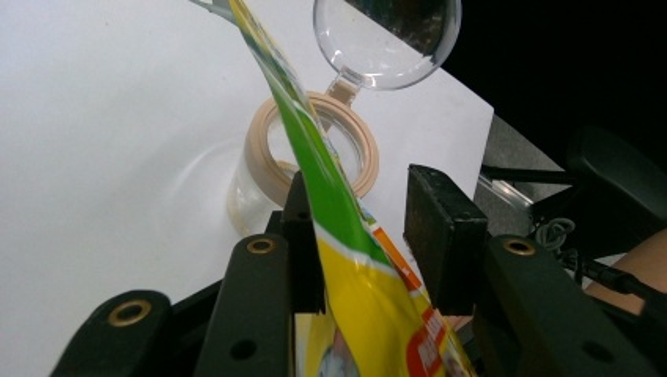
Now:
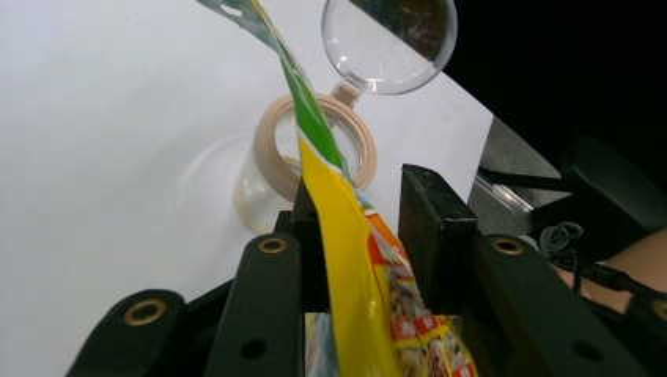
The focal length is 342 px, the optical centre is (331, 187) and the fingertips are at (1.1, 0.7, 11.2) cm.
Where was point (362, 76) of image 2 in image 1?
[359, 71]
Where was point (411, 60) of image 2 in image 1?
[409, 54]
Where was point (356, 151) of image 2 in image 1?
[356, 152]
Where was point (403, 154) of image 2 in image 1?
[404, 153]
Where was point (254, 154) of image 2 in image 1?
[245, 160]
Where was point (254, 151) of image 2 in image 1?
[245, 157]
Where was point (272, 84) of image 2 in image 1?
[263, 85]
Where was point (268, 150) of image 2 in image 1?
[261, 154]
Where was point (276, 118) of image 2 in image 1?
[267, 120]
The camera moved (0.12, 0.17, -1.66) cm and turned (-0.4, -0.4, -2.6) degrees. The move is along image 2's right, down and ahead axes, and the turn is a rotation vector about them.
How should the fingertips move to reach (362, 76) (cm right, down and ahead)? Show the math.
Same point in image 1: (359, 71)
Lens distortion: small
Without the rotation = (359, 71) rotated by (0.4, 0.4, 2.6) degrees = (367, 70)
Parallax in y = 70 - 76 = -6 px, too small to triangulate
Depth by eye ~ 22.5 cm
Right of the camera = (x - centre x) * depth / focal length = (362 - 331) * 22.5 / 342 = 2.0 cm
Down from the camera = (y - centre y) * depth / focal length = (76 - 187) * 22.5 / 342 = -7.3 cm
Offset = (right, down, depth) - fingertips = (2.0, -7.3, 22.5) - (1.1, 0.7, 11.2) = (0.9, -8.0, 11.3) cm
Would the fingertips close on that exact spot? no
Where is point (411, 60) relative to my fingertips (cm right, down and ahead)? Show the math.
Same point in image 1: (409, 54)
Lens distortion: small
Without the rotation = (409, 54) rotated by (0.4, 0.4, 2.6) degrees = (418, 55)
Parallax in x = 418 - 411 = 7 px, too small to triangulate
Depth by eye ~ 21.1 cm
Right of the camera = (x - centre x) * depth / focal length = (411 - 331) * 21.1 / 342 = 4.9 cm
Down from the camera = (y - centre y) * depth / focal length = (60 - 187) * 21.1 / 342 = -7.8 cm
Offset = (right, down, depth) - fingertips = (4.9, -7.8, 21.1) - (1.1, 0.7, 11.2) = (3.8, -8.5, 9.9) cm
Would the fingertips close on that exact spot? no
